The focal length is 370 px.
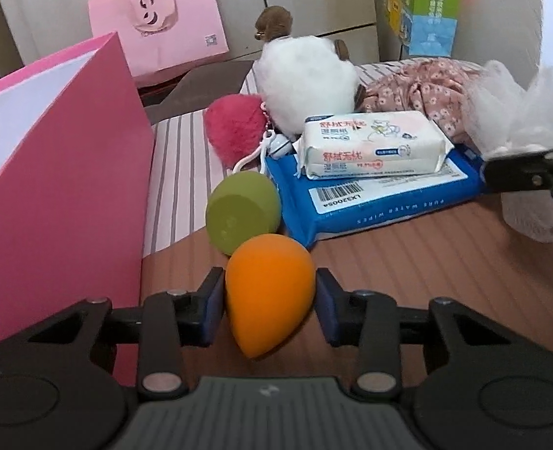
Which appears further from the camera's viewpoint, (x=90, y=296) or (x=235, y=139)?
(x=235, y=139)

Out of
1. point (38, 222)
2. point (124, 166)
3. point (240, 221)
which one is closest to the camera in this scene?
point (38, 222)

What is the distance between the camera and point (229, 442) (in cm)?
4.8

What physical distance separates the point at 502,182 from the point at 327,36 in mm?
1000

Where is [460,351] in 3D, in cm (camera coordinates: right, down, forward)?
(4.0, 2.8, 6.9)

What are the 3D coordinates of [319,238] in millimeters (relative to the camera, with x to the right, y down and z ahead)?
(23, 7, 192)

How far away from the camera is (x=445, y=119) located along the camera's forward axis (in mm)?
208

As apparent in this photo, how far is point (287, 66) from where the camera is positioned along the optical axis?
0.716 ft

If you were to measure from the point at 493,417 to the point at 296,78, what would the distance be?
0.212 meters

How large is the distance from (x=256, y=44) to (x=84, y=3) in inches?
19.48

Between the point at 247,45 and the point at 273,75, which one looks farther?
the point at 247,45

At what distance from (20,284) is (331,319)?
97mm

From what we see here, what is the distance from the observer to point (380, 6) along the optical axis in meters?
0.937

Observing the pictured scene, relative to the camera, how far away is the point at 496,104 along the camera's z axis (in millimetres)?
150

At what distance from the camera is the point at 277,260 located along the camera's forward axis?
0.460ft

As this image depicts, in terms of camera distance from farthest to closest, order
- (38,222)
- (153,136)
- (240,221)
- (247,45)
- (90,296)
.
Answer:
(247,45) > (153,136) > (240,221) > (90,296) > (38,222)

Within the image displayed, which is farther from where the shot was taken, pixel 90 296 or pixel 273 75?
pixel 273 75

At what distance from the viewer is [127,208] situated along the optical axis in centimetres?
20.6

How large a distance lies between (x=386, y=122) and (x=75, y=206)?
0.561 ft

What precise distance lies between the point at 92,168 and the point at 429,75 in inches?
8.85

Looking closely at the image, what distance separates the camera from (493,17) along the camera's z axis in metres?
0.518

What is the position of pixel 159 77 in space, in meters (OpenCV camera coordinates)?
(-0.277, -0.342, 0.779)

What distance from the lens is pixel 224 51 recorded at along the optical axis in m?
0.761
